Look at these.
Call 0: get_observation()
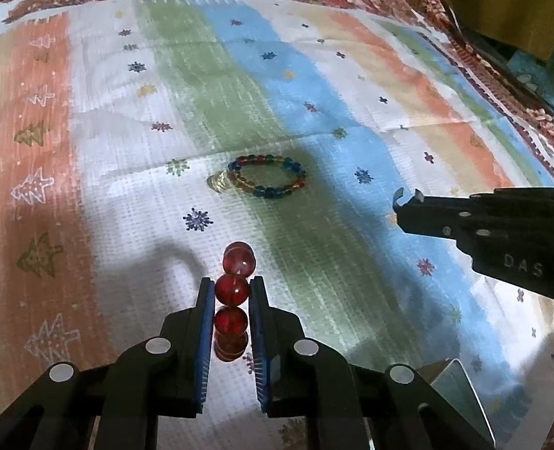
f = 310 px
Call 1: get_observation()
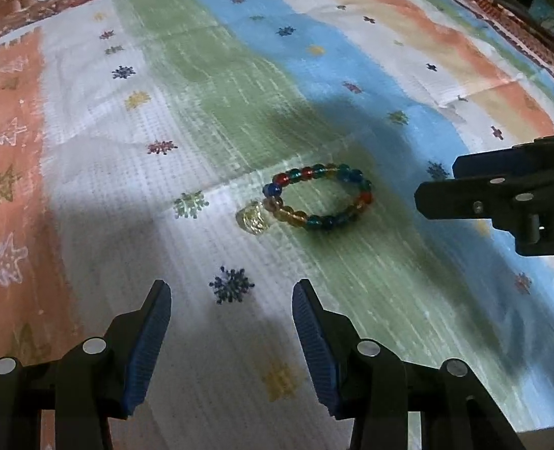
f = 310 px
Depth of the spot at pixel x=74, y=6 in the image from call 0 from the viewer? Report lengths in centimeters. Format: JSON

{"result_cm": 36.5}

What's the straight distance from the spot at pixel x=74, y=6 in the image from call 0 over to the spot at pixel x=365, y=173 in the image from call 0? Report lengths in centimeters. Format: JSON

{"result_cm": 55.6}

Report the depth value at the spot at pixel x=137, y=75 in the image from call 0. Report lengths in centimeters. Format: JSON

{"result_cm": 31.6}

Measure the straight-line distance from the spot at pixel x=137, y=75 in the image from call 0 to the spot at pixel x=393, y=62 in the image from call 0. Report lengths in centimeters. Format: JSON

{"result_cm": 50.0}

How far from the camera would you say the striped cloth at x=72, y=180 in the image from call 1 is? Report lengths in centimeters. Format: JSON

{"result_cm": 18.3}

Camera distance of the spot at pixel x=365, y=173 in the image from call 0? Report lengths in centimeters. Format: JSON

{"result_cm": 33.8}

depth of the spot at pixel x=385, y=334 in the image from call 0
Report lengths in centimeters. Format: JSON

{"result_cm": 24.6}

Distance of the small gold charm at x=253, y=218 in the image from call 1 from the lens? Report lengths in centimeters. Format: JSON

{"result_cm": 19.1}

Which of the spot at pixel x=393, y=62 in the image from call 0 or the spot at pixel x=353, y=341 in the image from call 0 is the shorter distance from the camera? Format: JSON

{"result": "spot at pixel x=353, y=341 in the image from call 0"}

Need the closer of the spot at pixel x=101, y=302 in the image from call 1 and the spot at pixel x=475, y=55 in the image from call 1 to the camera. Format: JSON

{"result": "spot at pixel x=101, y=302 in the image from call 1"}

